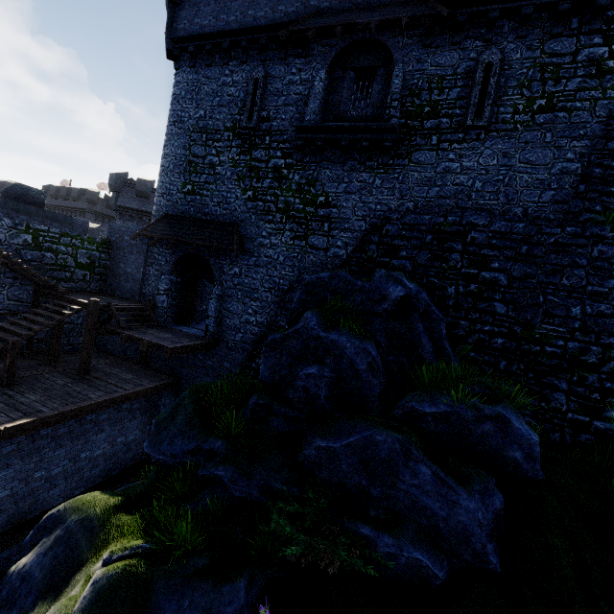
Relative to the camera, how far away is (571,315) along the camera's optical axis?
924cm

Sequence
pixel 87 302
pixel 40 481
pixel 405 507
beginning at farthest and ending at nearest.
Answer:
pixel 87 302 > pixel 40 481 > pixel 405 507

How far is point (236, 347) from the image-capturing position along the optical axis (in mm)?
14141

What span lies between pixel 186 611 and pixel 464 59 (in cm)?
1747

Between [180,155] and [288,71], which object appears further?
[180,155]

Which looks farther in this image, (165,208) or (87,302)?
(165,208)

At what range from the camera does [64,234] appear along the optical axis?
47.9 feet

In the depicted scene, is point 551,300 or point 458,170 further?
point 458,170

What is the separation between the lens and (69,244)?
48.8 ft

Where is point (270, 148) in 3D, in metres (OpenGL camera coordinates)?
(-1.64, 7.07, -13.66)

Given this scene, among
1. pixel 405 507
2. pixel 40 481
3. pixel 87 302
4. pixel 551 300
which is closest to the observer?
pixel 405 507

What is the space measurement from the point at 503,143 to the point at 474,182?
152 centimetres

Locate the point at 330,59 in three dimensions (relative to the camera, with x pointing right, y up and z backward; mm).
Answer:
(969, 10224, -12656)

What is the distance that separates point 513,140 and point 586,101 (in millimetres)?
2168

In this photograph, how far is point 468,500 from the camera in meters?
5.94

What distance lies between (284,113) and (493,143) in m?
8.44

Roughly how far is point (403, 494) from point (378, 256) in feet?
26.1

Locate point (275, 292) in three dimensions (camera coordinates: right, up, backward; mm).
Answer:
(-1369, 653, -13477)

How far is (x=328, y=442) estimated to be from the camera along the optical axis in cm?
734

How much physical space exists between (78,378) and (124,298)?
469cm

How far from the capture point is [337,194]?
12570 millimetres

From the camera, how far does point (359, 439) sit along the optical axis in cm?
693

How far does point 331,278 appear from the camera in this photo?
10.1m
